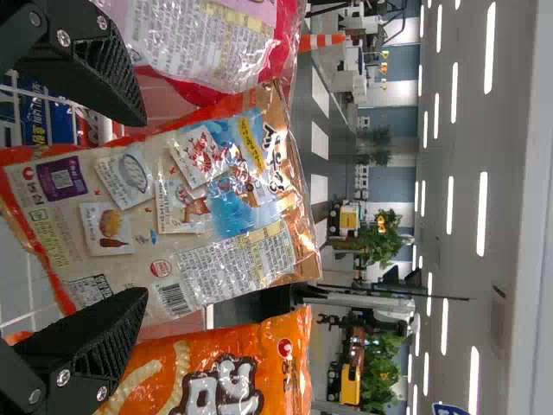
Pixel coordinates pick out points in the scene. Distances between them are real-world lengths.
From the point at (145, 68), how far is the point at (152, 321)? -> 0.19 meters
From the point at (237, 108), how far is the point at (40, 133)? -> 0.17 meters
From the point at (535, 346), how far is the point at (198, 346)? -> 0.24 meters
